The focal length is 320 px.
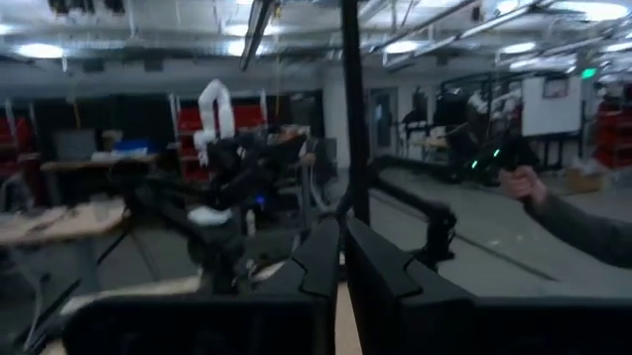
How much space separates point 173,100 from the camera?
15.627 ft

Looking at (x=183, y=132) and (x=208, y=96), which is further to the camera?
(x=183, y=132)

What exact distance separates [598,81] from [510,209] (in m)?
2.504

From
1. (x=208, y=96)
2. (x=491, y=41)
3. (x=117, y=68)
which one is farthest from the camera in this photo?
(x=491, y=41)

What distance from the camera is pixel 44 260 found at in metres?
3.537

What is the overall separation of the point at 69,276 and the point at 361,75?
365.1cm

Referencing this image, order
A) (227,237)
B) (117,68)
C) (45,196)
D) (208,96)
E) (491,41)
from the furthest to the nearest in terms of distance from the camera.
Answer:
(491,41) > (117,68) > (45,196) > (208,96) > (227,237)

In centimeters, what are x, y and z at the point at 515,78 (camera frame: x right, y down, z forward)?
(323.8, -160.4, 516.7)

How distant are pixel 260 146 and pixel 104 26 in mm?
4978

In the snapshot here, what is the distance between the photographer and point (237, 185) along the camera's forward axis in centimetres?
69.7

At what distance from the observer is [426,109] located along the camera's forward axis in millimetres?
5372

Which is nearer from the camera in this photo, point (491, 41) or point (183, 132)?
point (183, 132)

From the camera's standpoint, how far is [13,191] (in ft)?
9.207

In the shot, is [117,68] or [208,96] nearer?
[208,96]

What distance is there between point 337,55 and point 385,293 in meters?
5.529

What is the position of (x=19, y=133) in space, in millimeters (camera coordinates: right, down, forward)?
(-3936, -586, 4244)

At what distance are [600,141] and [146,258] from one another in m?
6.340

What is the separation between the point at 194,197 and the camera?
0.755 meters

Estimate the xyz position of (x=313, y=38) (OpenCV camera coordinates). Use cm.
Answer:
(-4.7, -218.6, 504.4)

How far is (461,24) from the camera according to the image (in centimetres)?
495.3

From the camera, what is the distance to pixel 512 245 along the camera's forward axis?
124.06 inches

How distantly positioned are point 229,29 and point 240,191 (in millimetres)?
4693

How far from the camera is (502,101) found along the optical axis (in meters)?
5.114
